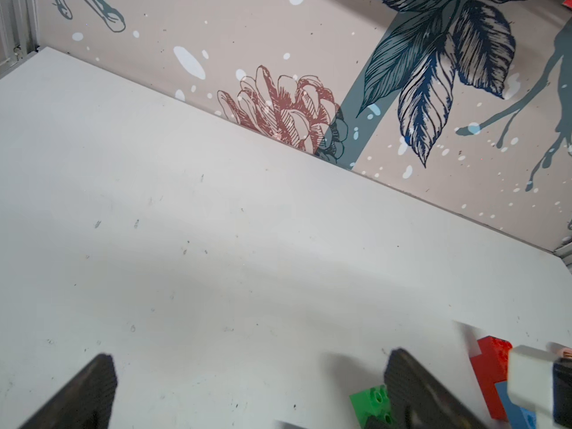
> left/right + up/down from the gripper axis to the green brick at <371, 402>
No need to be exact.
right by 10 cm, down by 17 cm
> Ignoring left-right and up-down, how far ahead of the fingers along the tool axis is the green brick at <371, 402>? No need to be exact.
9 cm
